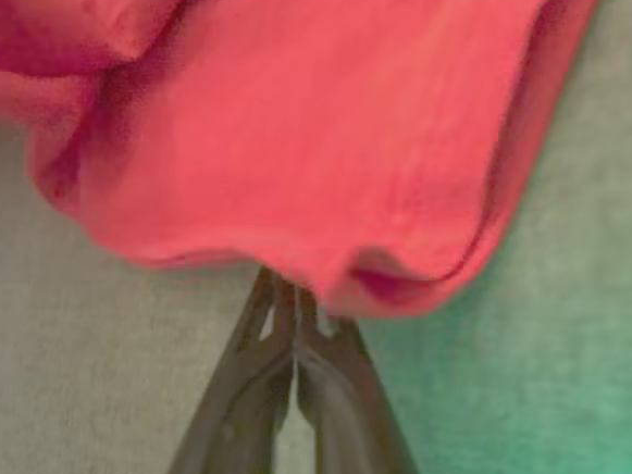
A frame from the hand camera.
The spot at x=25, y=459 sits 6.4 in from the camera.
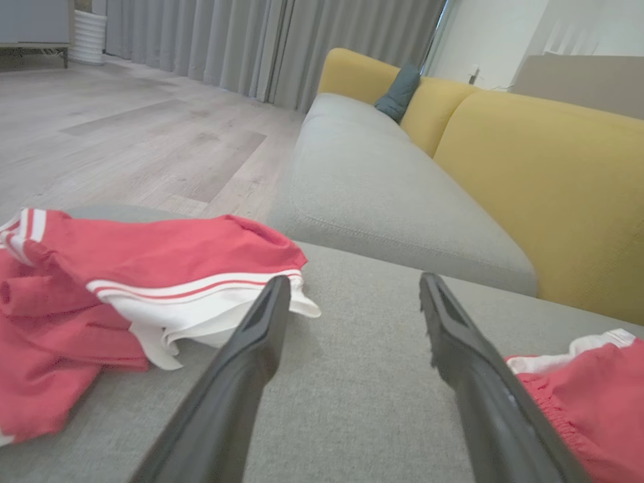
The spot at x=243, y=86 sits 134.0 in from the camera.
